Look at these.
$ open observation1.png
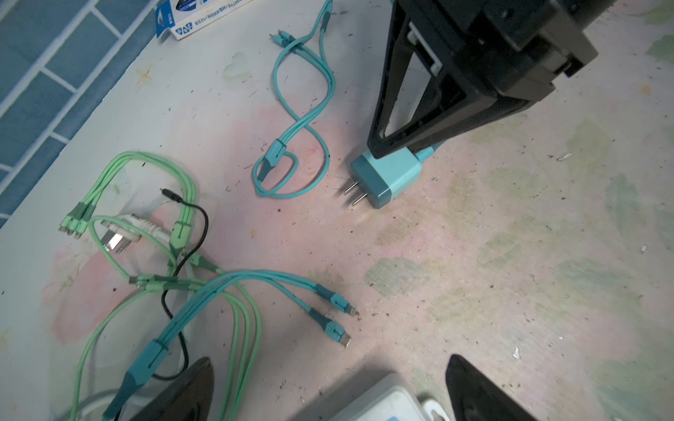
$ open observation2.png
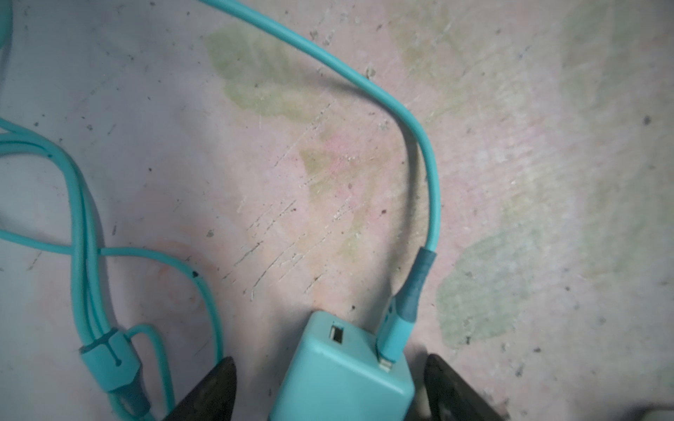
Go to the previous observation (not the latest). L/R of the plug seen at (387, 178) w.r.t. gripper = right
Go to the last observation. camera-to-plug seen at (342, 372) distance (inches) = 3.1
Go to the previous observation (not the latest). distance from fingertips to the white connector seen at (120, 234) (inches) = 9.8
